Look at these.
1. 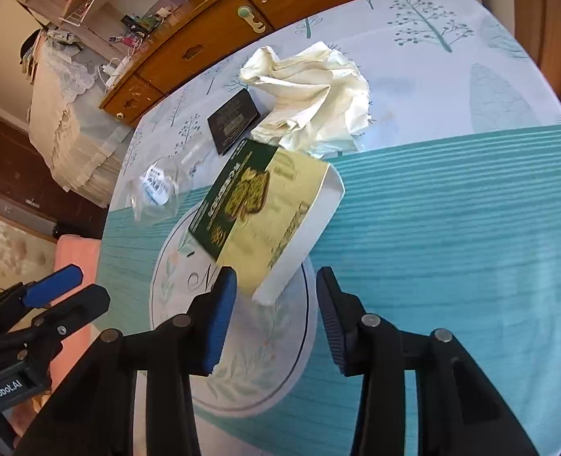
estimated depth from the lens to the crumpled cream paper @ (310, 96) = 0.17m.
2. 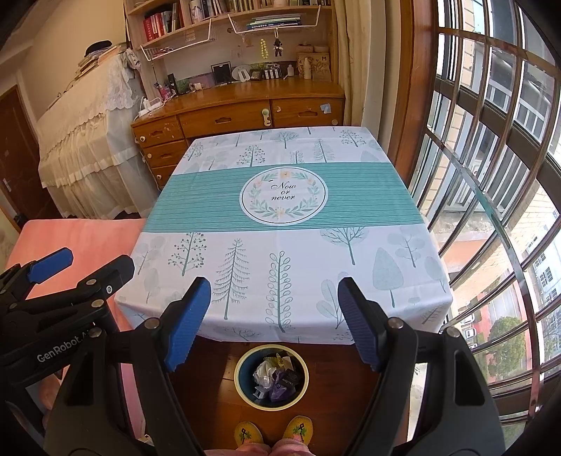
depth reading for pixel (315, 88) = 0.97m.
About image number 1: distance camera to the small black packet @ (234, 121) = 0.25m.
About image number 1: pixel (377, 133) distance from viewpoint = 0.18m.
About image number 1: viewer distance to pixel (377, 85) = 0.19m.
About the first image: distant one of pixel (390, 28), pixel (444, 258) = Pixel (390, 28).
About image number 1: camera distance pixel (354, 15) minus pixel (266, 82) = 0.06m.
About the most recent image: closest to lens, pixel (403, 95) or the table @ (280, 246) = The table @ (280, 246).
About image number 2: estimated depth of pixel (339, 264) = 0.39m.
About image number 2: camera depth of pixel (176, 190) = 0.60m.
